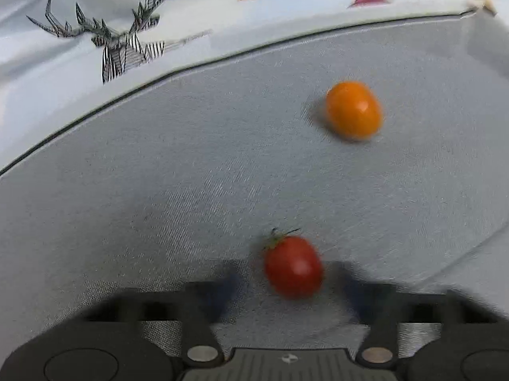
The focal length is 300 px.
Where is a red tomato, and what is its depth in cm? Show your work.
Position in the image: (292, 263)
Edges: (292, 235), (295, 298)
Apparent size = √((295 − 292)² + (298 − 235)²) = 63 px
Physical size ≈ 2.9 cm
Distance = focal length × physical size ÷ apparent size = 300 × 2.9 ÷ 63 = 13.8 cm
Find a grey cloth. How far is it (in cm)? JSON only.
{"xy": [177, 180], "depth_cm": 16.3}
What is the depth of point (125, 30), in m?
0.217
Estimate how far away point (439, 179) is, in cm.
16.8
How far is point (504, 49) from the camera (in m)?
0.209
